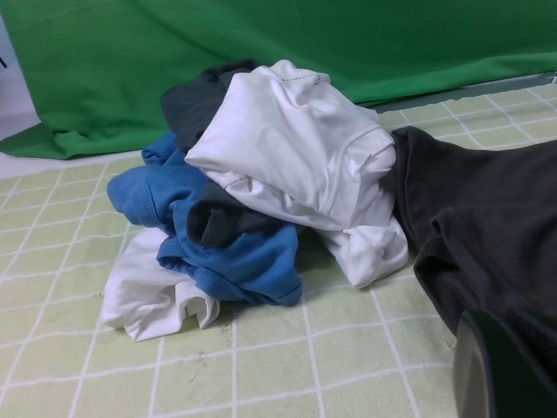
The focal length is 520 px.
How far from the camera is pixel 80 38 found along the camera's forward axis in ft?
1.960

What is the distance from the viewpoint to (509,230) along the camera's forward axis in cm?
31.4

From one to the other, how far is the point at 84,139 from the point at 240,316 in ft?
1.229

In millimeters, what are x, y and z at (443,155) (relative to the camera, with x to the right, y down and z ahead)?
(138, -45, 435)

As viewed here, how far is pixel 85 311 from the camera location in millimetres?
380

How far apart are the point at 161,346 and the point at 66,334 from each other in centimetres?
7.4

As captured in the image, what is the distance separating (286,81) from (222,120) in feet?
0.257

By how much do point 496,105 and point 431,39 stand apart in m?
0.112

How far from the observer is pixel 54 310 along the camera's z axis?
1.265 ft

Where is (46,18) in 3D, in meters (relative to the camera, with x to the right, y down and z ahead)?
(-0.253, -0.208, 0.587)

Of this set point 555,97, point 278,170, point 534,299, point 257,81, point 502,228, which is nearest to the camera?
point 534,299

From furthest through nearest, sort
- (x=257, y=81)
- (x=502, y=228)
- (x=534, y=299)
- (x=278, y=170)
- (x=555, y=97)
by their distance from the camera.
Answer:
(x=555, y=97) → (x=257, y=81) → (x=278, y=170) → (x=502, y=228) → (x=534, y=299)

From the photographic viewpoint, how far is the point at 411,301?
1.102 feet

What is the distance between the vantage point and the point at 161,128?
0.639 metres

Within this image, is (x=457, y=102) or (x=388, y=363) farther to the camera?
(x=457, y=102)

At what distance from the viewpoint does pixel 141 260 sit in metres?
0.374

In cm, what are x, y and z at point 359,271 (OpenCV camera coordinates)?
(5.4, 4.2, 34.7)

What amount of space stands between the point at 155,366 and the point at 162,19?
0.405m

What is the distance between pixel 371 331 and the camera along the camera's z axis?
0.319 metres

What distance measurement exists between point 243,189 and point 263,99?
0.241 feet

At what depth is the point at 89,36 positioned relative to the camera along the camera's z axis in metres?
0.596

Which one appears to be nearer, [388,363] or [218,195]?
[388,363]

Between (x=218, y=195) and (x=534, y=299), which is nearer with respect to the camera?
(x=534, y=299)
